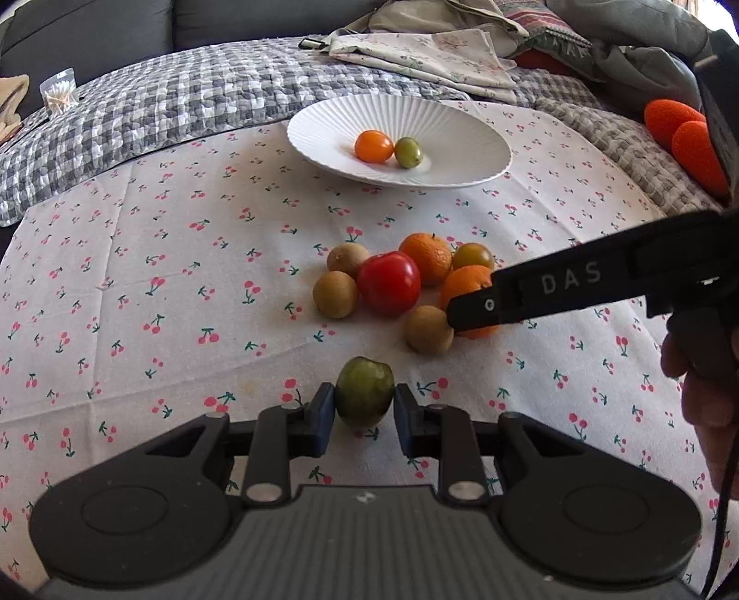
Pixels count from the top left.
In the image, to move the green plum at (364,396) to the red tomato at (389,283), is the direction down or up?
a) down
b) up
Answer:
b) up
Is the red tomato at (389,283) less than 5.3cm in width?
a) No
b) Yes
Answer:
b) Yes
